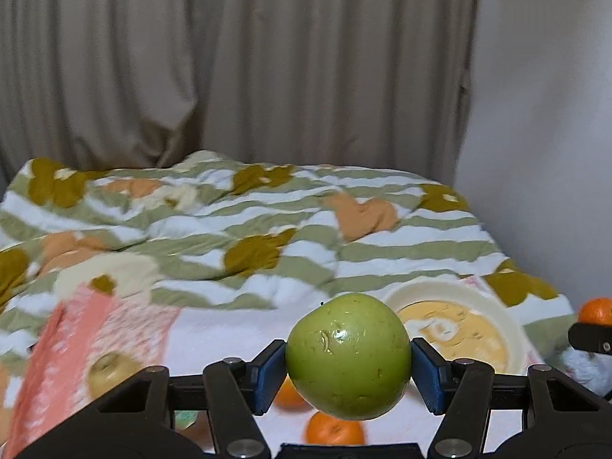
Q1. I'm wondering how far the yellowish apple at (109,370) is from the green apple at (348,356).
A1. 297 mm

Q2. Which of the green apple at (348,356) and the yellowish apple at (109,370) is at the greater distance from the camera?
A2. The yellowish apple

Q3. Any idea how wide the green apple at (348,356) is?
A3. 48 mm

